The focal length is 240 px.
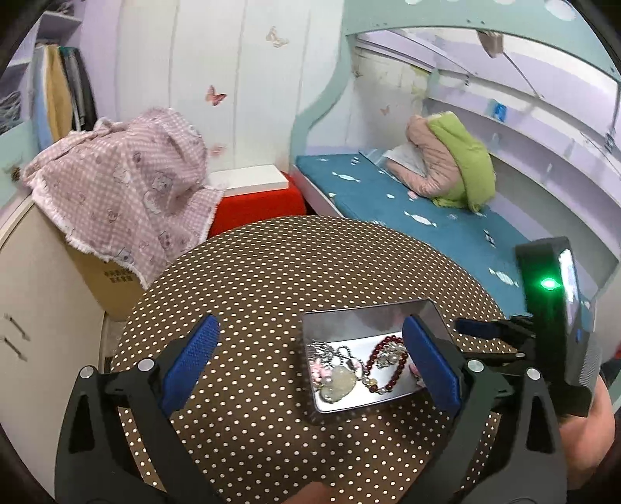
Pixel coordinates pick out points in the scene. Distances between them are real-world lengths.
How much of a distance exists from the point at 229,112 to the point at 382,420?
151.4 centimetres

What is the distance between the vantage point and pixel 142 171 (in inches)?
24.37

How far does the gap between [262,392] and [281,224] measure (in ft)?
0.96

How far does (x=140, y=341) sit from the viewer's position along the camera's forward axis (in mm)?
217

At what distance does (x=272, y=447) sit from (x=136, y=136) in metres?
0.88

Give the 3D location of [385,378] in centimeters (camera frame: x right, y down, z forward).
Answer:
(8.2, 14.1, 22.3)

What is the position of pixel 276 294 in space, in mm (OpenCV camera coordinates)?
(-44, 59, 307)

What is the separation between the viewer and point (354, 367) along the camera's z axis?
23.0 cm

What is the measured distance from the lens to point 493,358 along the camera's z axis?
0.396 ft

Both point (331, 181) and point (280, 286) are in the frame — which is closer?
point (280, 286)

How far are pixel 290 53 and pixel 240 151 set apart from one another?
716 mm

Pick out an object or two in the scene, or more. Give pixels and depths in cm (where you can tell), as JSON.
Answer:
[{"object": "pink checked cloth", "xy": [116, 182], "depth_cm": 53.1}, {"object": "round brown polka-dot table", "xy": [271, 264], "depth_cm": 34.9}, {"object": "red stool", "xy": [255, 205], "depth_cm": 127.5}, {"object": "cream cabinet", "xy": [35, 310]}, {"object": "red bead bracelet", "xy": [382, 351]}, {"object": "silver metal tin", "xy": [372, 310], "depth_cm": 22.5}]

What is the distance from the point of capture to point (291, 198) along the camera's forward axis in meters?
1.35

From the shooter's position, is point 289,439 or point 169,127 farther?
point 169,127

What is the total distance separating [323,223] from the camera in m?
0.45

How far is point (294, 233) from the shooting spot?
0.41m

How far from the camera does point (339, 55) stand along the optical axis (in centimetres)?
115.7

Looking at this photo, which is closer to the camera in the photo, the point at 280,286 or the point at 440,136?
the point at 280,286
